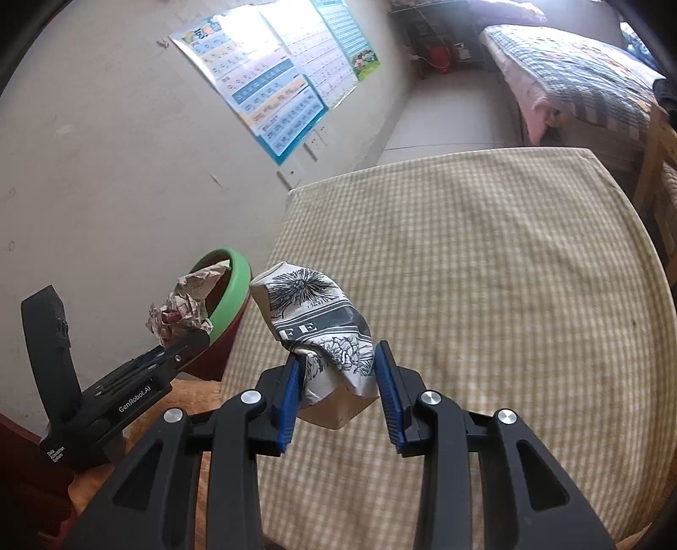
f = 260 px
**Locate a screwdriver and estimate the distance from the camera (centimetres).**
screwdriver not visible

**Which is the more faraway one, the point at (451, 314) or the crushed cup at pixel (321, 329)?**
the point at (451, 314)

